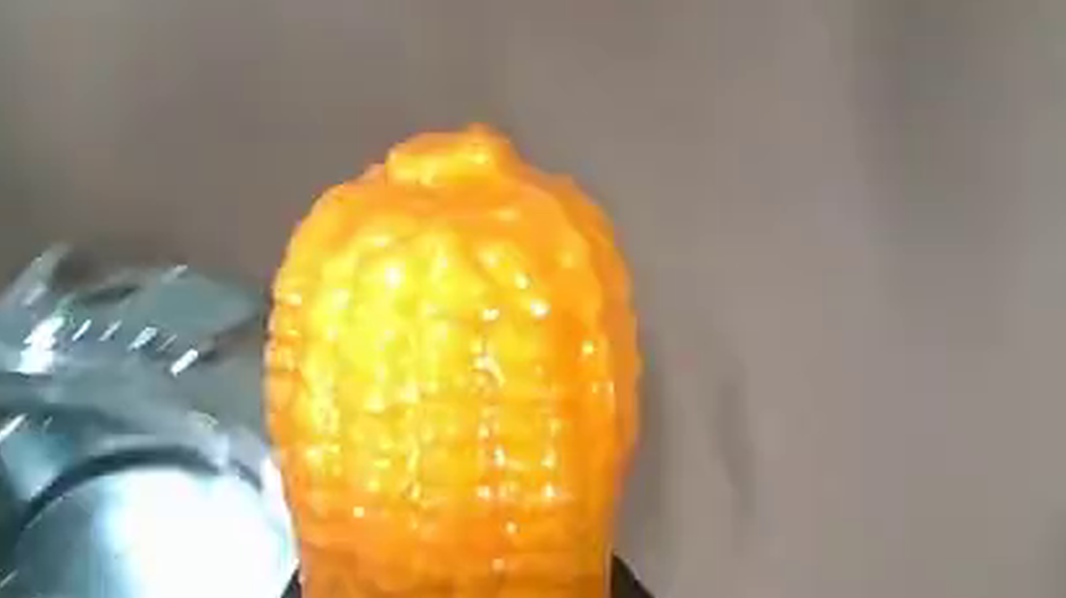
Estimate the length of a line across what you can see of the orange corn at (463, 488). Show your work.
True size ≈ 3.9 cm
Endpoints: (287, 488), (620, 488)
Apparent size = 620 - 287 = 333 px
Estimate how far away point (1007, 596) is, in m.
0.386
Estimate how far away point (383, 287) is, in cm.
10.9
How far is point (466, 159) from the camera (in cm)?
12.4
